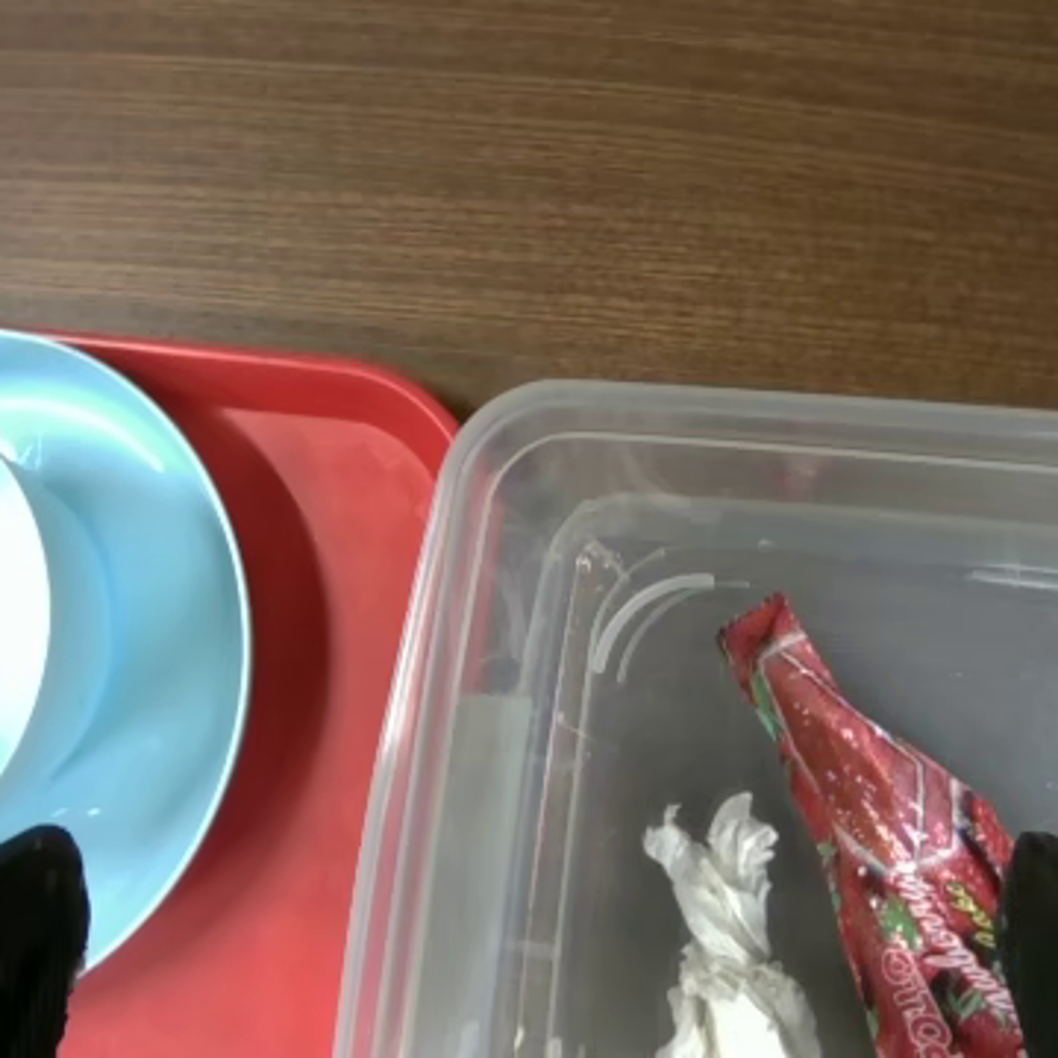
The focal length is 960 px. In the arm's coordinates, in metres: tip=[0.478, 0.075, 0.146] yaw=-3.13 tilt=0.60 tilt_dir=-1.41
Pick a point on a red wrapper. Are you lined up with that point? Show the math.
Red wrapper: pixel (906, 827)
Spot straight below the gripper: (603, 761)
Error right in the picture: about 0.069 m
Error up in the picture: about -0.012 m
Picture right, in the arm's axes = (cos(yaw), sin(yaw)) = (cos(-3.13), sin(-3.13)) = (-1.000, -0.012)
Picture up, in the arm's axes = (-sin(yaw), cos(yaw)) = (0.012, -1.000)
Move = error right * picture right + error up * picture up = 0.069 * (-1.000, -0.012) + (-0.012) * (0.012, -1.000) = (-0.069, 0.011) m
Target = tip + move = (0.478, 0.075) + (-0.069, 0.011) = (0.409, 0.086) m
Distance to move = sqrt((-0.069)^2 + 0.011^2) = 0.070 m
Lined up (within 0.02 m)? 0.070 >= 0.02, so no
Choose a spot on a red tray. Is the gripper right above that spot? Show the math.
Red tray: pixel (318, 436)
Spot straight below the gripper: (603, 761)
Error right in the picture: about -0.079 m
Error up in the picture: about 0.087 m
Picture right, in the arm's axes = (cos(yaw), sin(yaw)) = (cos(-3.13), sin(-3.13)) = (-1.000, -0.012)
Picture up, in the arm's axes = (-sin(yaw), cos(yaw)) = (0.012, -1.000)
Move = error right * picture right + error up * picture up = -0.079 * (-1.000, -0.012) + 0.087 * (0.012, -1.000) = (0.080, -0.086) m
Target = tip + move = (0.478, 0.075) + (0.080, -0.086) = (0.558, -0.011) m
Distance to move = sqrt(0.080^2 + (-0.086)^2) = 0.117 m
Lined up (within 0.02 m)? 0.117 >= 0.02, so no
